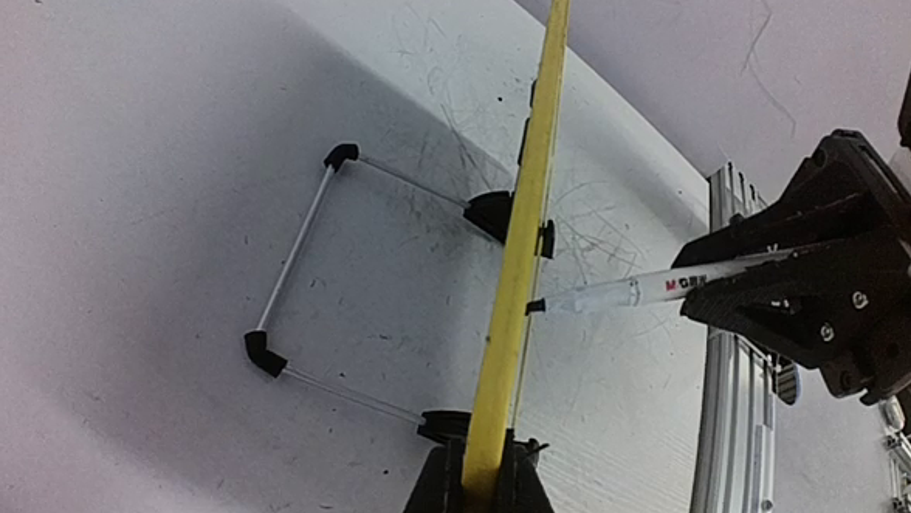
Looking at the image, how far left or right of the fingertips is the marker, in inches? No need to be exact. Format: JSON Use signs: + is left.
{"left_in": -2}

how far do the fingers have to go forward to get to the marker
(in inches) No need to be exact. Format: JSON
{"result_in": 3}

